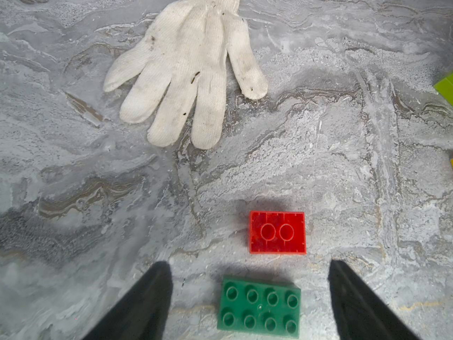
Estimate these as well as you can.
Wiping the photo from its left edge toward its right edge, which gets reached sooner, the dark green brick at 259,307 or the white glove? the white glove
If the white glove and the red brick at 277,232 traded places, would the white glove end up to the right or left of the red brick at 277,232? right
